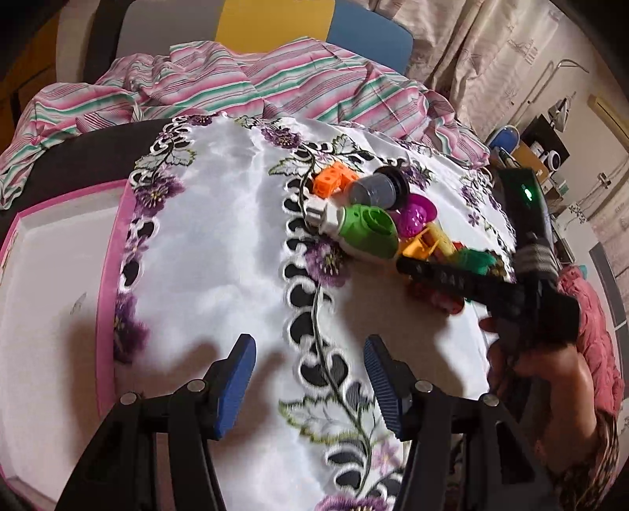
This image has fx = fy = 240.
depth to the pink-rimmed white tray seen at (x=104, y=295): 123 millimetres
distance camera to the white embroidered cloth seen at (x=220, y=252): 192 millimetres
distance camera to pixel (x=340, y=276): 212 millimetres
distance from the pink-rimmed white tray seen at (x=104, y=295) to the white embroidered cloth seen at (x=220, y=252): 102 millimetres
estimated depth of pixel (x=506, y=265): 359 millimetres
